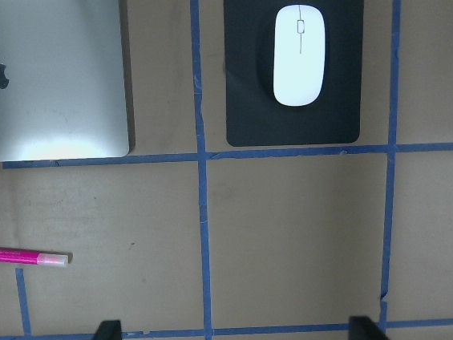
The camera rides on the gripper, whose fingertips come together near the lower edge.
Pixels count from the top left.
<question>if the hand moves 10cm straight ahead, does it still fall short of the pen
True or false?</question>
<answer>True</answer>
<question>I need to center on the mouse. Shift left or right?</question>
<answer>Right</answer>
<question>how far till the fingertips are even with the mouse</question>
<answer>28.9cm</answer>
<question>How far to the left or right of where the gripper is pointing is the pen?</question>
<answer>25.7cm left</answer>
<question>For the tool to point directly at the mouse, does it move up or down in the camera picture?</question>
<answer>Up</answer>
